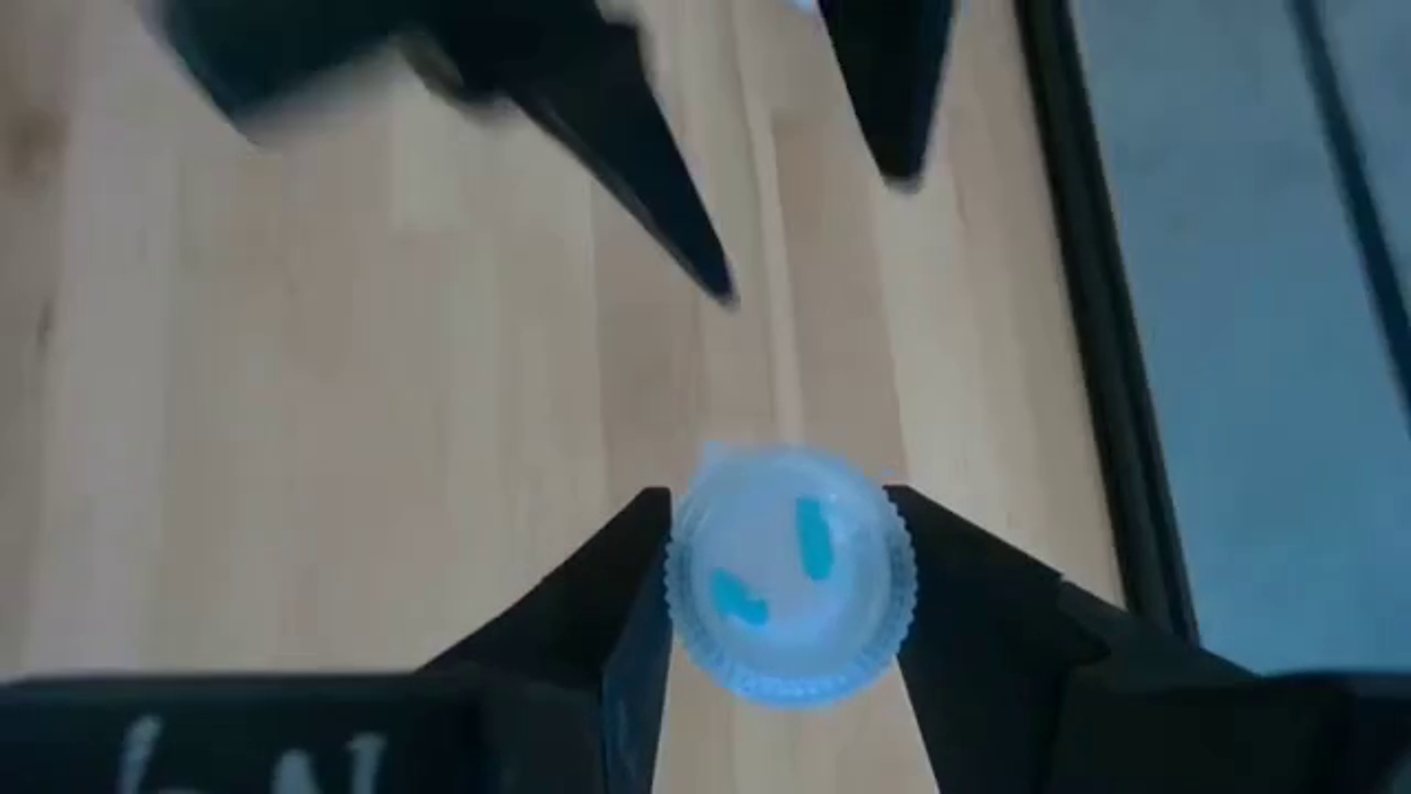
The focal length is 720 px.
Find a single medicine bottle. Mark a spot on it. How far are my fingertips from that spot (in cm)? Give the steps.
Where the fingertips would meet: pixel (772, 514), depth ≈ 10.9 cm
Single medicine bottle: pixel (788, 576), depth ≈ 8.3 cm
Forward = object depth − fingertip depth = 8.3 − 10.9 = -2.6 cm
Right of the fingertips ≈ -0.1 cm
Down from the fingertips ≈ 0.3 cm
Total distance = √(forward² + right² + down²) = √((-2.6)² + (-0.1)² + 0.3²) = 2.6 cm
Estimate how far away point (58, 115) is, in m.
0.322
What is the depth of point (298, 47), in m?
0.090
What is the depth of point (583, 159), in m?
0.134
